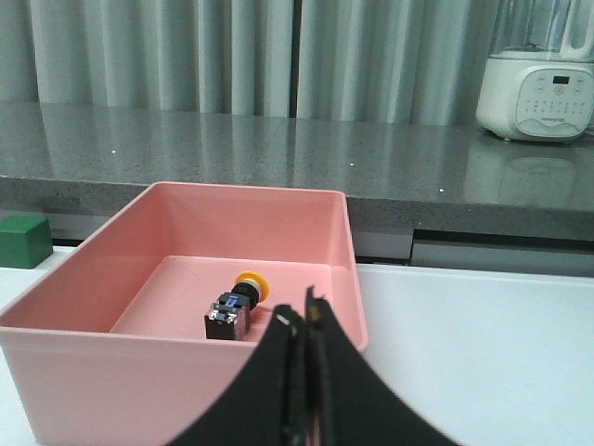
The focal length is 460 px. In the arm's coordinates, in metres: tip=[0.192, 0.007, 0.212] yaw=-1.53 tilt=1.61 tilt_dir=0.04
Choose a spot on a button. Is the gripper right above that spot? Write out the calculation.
Button: at (237, 308)
Where the gripper would land: below the image
Offset right in the image ≈ -0.055 m
Offset up in the image ≈ 0.274 m
Image right, in the arm's axes = (cos(yaw), sin(yaw)) = (cos(-1.53), sin(-1.53)) = (0.041, -0.999)
Image up, in the arm's axes = (-sin(yaw), cos(yaw)) = (0.999, 0.041)
Move = offset right × image right + offset up × image up = -0.055 × (0.041, -0.999) + 0.274 × (0.999, 0.041) = (0.271, 0.066) m
Goal = tip + move = (0.192, 0.007) + (0.271, 0.066) = (0.463, 0.073) m
Length of the move = √(0.271² + 0.066²) = 0.279 m
Lined up (within 0.02 m)? 0.279 ≥ 0.02, so no
